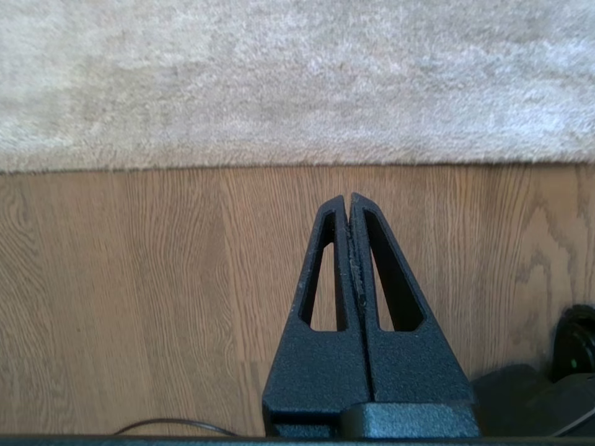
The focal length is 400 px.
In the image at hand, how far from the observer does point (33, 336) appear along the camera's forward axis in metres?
0.59

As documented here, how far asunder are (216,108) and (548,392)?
0.45m

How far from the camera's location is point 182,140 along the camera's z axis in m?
0.48

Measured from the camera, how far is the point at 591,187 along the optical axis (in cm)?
47.2

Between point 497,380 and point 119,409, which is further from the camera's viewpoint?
point 119,409

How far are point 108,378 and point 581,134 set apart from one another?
2.281 ft

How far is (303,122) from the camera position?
0.47 metres

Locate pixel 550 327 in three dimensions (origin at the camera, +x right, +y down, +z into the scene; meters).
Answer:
(0.343, 0.141, 0.527)

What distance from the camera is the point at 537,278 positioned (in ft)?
1.67

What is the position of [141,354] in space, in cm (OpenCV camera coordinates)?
(-22.5, 19.0, 58.6)

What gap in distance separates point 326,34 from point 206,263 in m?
0.31

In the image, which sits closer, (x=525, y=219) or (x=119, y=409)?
(x=525, y=219)

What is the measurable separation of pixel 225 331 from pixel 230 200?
18.7cm

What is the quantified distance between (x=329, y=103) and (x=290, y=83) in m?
0.05

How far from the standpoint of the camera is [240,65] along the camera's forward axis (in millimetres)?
454

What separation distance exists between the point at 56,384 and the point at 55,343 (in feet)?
0.24

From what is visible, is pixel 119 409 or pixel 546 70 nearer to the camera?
pixel 546 70

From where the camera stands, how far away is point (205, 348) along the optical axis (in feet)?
1.88

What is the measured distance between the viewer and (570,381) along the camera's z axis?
35.1cm

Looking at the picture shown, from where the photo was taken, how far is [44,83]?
47.7 centimetres

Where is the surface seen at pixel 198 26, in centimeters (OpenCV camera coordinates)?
(-10.8, -21.5, 44.6)
